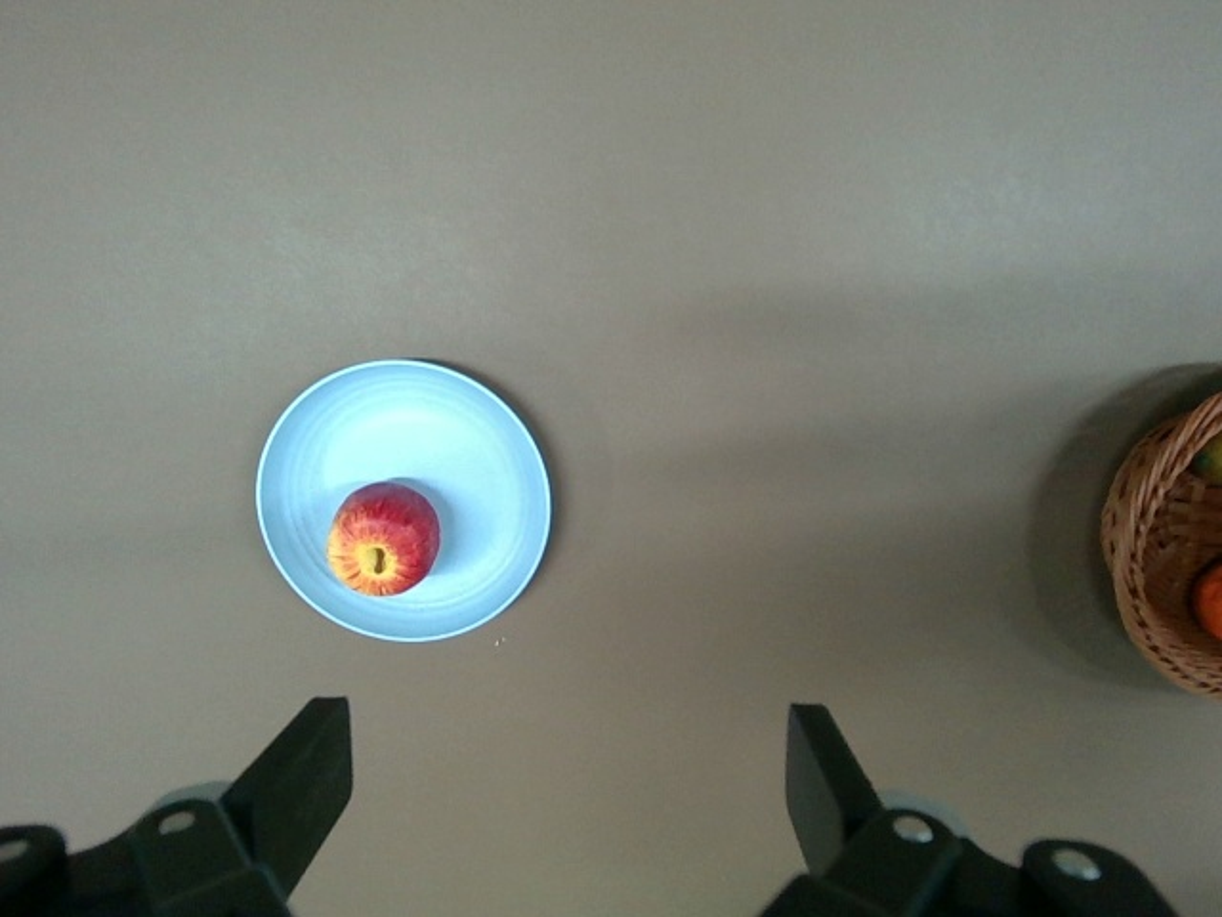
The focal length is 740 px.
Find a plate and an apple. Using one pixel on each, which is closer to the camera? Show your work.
Plate: at (487, 478), depth ~ 51.6 cm
Apple: at (384, 539), depth ~ 46.2 cm
Compare the depths: 46.2 < 51.6
Closer: apple
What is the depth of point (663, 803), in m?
0.588
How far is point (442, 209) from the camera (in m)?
0.483
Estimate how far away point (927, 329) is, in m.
0.513
